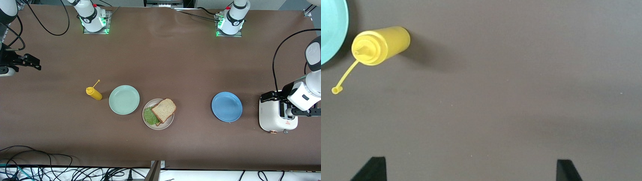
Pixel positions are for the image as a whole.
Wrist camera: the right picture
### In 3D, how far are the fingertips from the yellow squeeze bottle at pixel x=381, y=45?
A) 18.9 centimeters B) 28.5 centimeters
B) 28.5 centimeters

